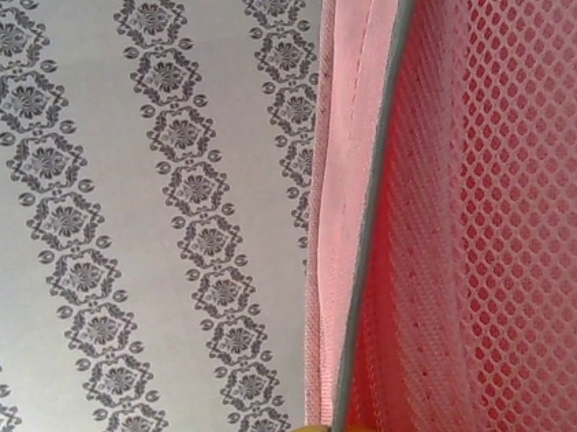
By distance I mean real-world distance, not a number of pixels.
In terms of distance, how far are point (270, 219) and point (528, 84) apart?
21.36 inches

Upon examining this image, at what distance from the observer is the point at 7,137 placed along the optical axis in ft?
1.78

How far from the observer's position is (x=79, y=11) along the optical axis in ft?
1.81

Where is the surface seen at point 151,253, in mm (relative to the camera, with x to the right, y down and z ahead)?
(-147, 41, 589)

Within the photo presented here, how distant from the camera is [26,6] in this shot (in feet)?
1.77

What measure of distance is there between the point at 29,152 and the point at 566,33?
0.56 m

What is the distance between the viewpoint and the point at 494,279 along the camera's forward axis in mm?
91

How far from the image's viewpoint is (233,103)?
602 millimetres

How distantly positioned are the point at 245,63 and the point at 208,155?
0.11 metres

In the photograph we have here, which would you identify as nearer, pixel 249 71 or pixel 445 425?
pixel 445 425

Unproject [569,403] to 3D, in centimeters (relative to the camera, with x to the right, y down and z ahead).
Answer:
(4.5, 3.0, 8.1)

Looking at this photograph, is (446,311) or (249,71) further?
(249,71)

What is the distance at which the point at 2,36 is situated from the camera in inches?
21.07

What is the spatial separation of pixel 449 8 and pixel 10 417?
61.2 cm

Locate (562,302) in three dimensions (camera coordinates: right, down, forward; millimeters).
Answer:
(44, 14, 82)

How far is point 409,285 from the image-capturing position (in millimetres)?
101

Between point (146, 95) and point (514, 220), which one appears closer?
point (514, 220)

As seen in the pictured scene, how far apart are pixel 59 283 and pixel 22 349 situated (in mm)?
76

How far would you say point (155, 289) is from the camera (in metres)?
0.59

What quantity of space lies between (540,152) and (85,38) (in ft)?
1.82

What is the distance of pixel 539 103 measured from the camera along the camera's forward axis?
8.4 cm
